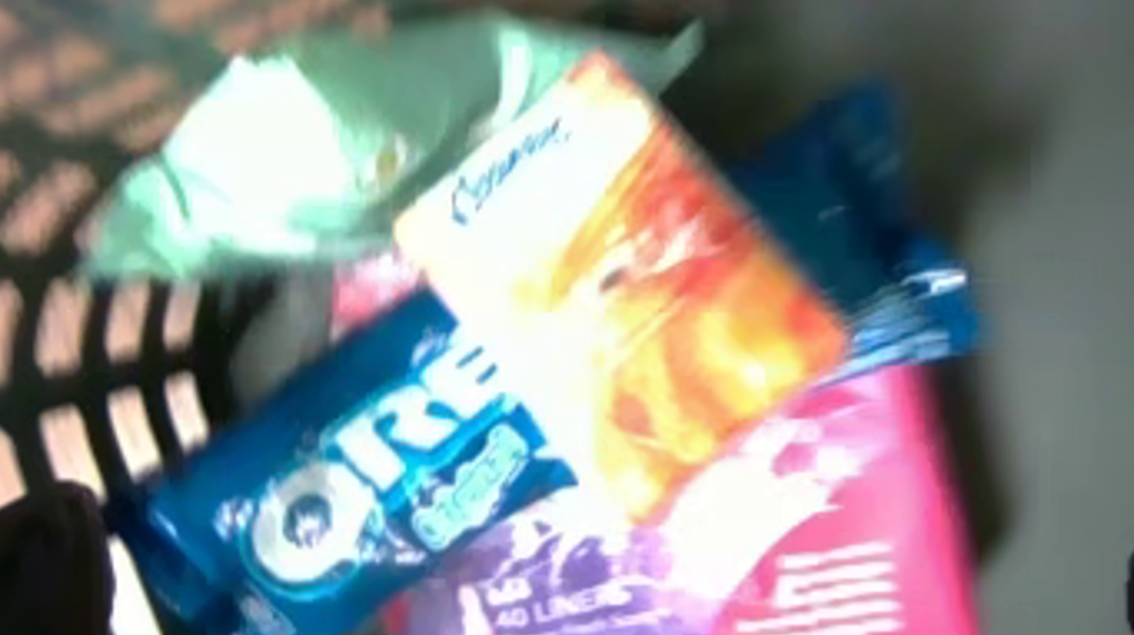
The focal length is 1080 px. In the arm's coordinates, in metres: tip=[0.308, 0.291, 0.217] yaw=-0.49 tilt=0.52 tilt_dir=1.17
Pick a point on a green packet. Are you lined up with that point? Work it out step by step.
Green packet: pixel (344, 118)
Spot straight below the gripper: (633, 393)
Offset right in the picture ≈ -0.051 m
Offset up in the picture ≈ 0.047 m
Picture right, in the arm's axes = (cos(yaw), sin(yaw)) = (cos(-0.49), sin(-0.49)) = (0.882, -0.471)
Picture up, in the arm's axes = (-sin(yaw), cos(yaw)) = (0.471, 0.882)
Move = offset right · picture right + offset up · picture up = -0.051 · (0.882, -0.471) + 0.047 · (0.471, 0.882) = (-0.023, 0.065) m
New position = tip + move = (0.308, 0.291) + (-0.023, 0.065) = (0.285, 0.356) m
Length of the move = √((-0.023)² + 0.065²) = 0.069 m
Lined up (within 0.02 m)? 0.069 ≥ 0.02, so no
